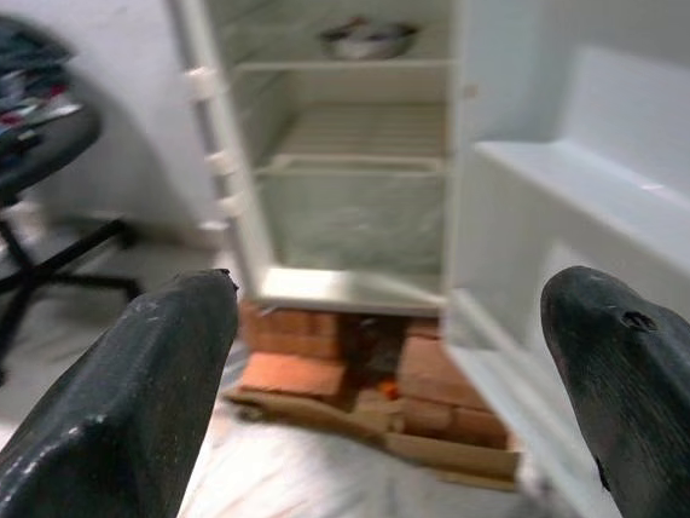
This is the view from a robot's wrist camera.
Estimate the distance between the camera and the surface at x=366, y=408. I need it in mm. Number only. 974
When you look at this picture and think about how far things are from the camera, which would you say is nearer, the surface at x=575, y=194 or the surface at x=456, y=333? surface at x=575, y=194
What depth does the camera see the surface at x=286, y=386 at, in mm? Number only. 964
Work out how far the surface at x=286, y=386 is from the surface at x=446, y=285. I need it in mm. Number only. 429
